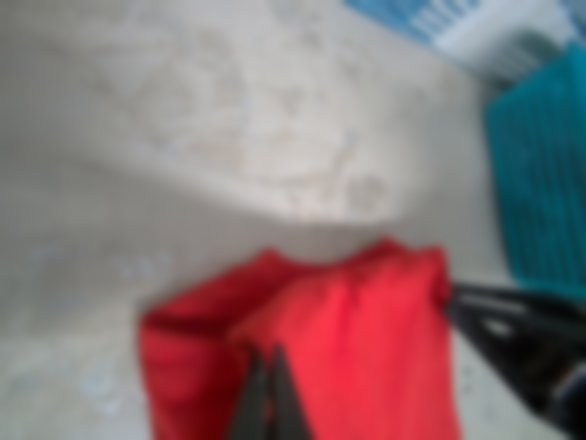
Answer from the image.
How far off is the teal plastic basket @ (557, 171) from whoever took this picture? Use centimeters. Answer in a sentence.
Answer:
I'd say 37.4 cm.
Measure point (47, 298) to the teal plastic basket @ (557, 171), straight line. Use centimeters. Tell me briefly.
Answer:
About 55.1 cm apart.
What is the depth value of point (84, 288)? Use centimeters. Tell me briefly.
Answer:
Depth: 11.5 cm.
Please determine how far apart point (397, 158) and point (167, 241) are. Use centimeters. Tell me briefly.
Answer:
Looks like 25.2 cm.
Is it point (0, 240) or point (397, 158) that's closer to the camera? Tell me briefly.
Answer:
Point (0, 240).
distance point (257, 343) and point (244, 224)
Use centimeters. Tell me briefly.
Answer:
Straight line: 9.2 cm.
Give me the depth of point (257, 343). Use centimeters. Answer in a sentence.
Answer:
The depth is 8.9 cm.
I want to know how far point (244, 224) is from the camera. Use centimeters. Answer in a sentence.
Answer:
The camera is 16.9 cm from point (244, 224).
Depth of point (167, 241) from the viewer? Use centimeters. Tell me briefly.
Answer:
Looks like 13.9 cm.
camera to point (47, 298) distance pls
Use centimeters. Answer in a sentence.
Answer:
That's 10.6 cm.
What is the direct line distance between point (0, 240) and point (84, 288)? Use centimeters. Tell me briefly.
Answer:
roughly 3.9 cm
